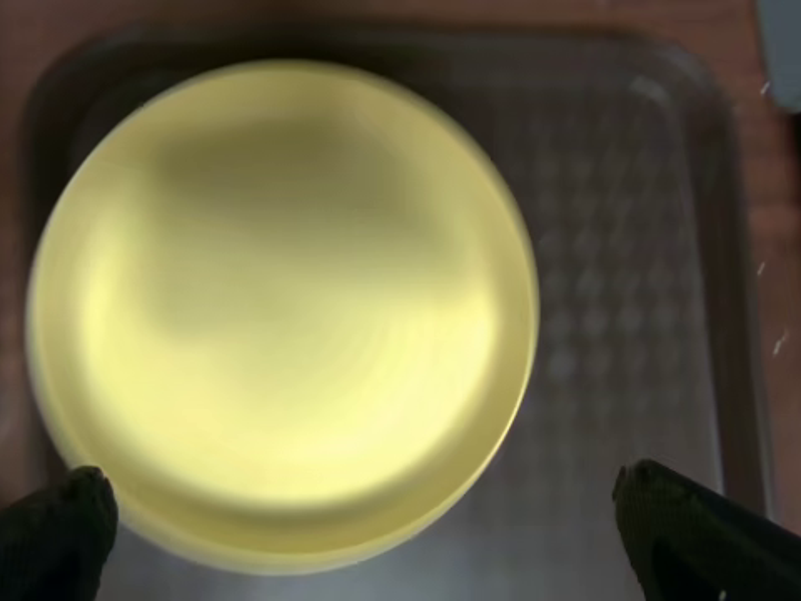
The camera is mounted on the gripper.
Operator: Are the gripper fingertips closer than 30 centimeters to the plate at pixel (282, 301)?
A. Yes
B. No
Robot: A.
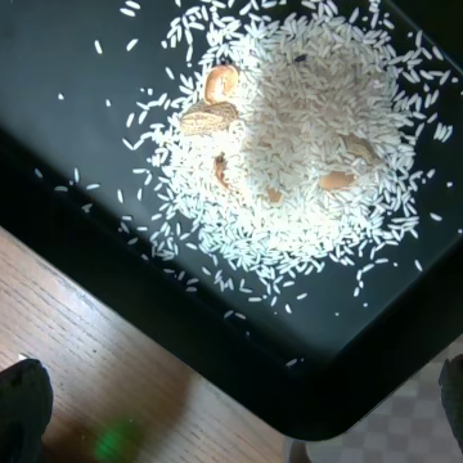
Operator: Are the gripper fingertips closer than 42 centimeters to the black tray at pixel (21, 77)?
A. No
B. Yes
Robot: B.
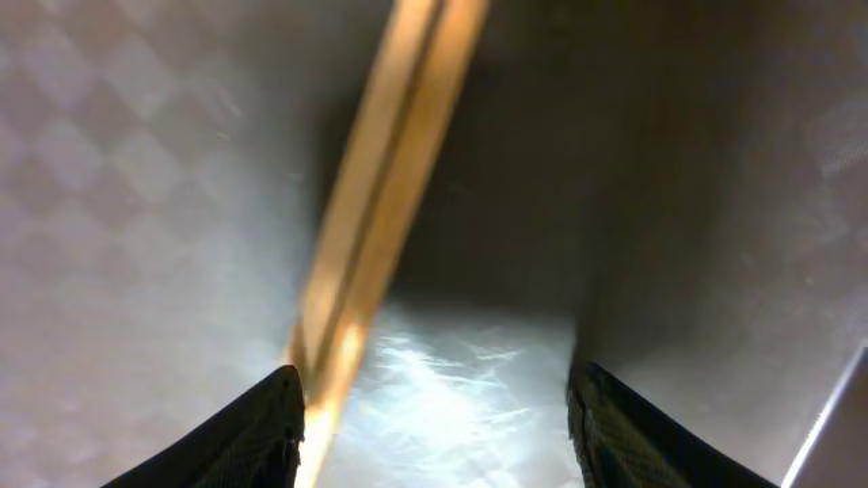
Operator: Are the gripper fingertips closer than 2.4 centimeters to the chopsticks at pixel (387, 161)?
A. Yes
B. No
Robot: B.
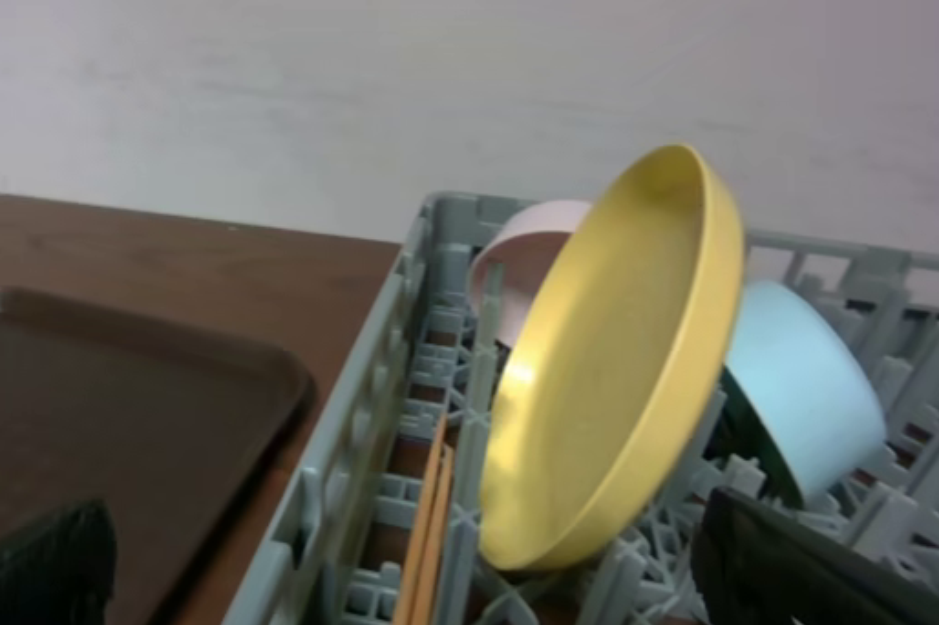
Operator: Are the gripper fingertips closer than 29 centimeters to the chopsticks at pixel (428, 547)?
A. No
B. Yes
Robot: B.
